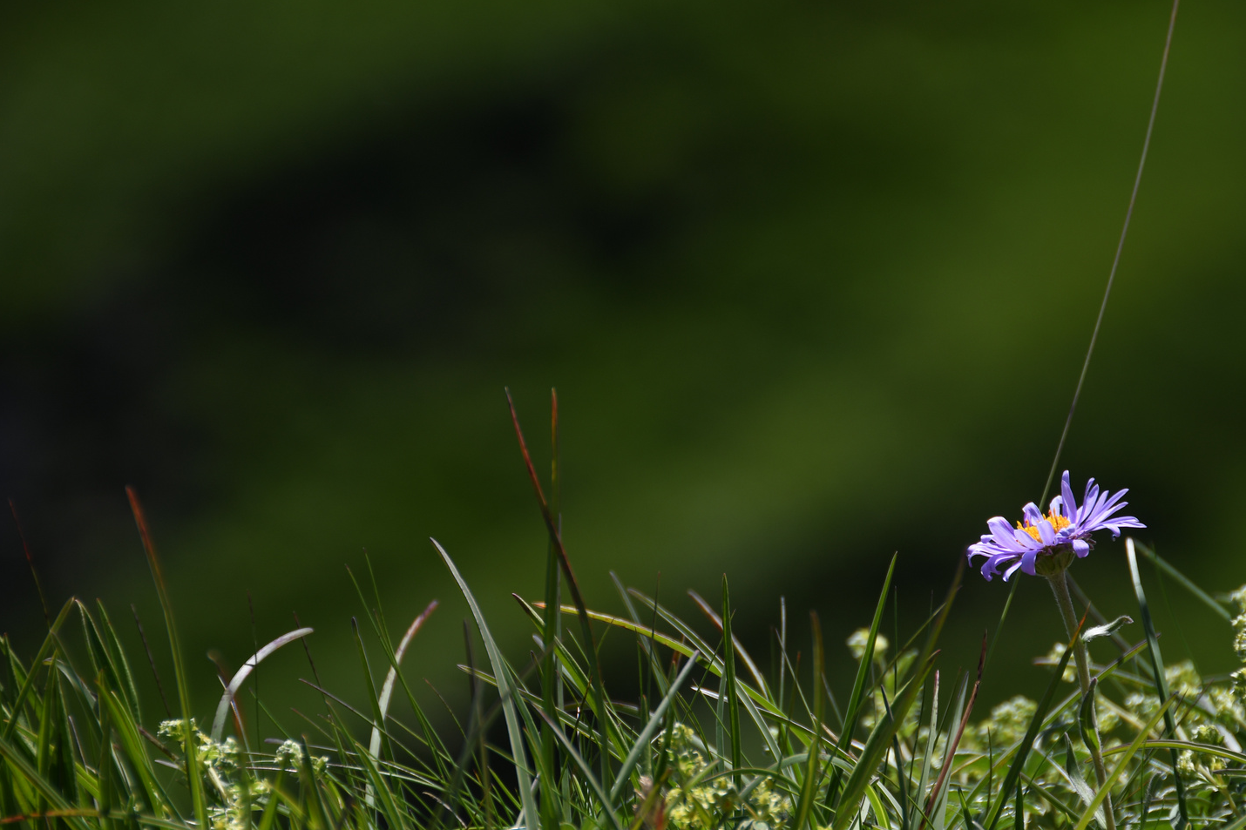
Estimate depth: the clump of small blossoms at (221, 780). Reply in plain English.
Answer:
Depth: 0.300 metres.
Compute the real length of the purple flower. Reply in plain English.
Answer:
Estimated 0.036 metres.
Give the depth of the flower stem relative to the camera. Reply in plain English.
Answer:
Around 0.268 metres.
